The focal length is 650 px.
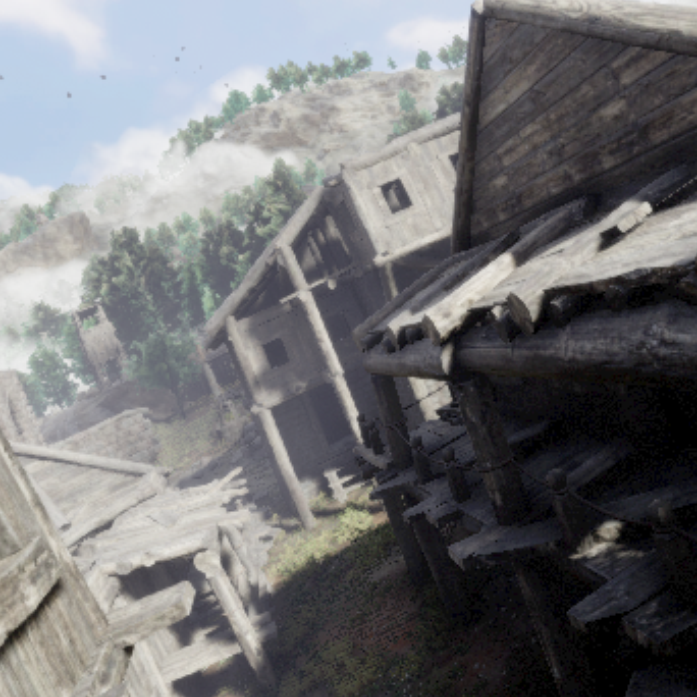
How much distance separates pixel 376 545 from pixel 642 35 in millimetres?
14515

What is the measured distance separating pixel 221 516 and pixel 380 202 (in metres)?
9.68

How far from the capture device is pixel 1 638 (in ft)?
12.3

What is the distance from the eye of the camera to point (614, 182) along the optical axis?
770 cm

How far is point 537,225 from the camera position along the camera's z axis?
897 centimetres

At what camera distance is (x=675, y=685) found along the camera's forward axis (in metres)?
5.08

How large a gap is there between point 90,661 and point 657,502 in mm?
4478

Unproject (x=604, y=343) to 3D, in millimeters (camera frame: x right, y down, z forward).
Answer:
(1958, -61, 5047)

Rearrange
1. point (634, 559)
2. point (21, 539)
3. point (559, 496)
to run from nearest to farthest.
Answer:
point (21, 539)
point (634, 559)
point (559, 496)

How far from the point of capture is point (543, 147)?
865 cm

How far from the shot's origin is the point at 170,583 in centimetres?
1908

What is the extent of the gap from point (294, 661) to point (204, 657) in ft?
6.71

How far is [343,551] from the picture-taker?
19.8 meters

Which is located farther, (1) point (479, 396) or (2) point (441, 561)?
(2) point (441, 561)

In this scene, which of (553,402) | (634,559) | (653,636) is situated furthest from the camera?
(553,402)

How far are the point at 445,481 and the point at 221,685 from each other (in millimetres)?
9755

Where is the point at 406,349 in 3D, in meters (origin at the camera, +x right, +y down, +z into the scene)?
(0.86, -0.02, 9.79)

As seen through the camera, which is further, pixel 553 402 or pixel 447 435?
pixel 447 435

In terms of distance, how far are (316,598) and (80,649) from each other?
13.8 metres

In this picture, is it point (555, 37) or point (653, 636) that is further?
point (555, 37)

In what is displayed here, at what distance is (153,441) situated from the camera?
105ft

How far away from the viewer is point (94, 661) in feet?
16.0

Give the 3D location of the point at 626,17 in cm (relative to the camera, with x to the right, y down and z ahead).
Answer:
(280, -335, 636)
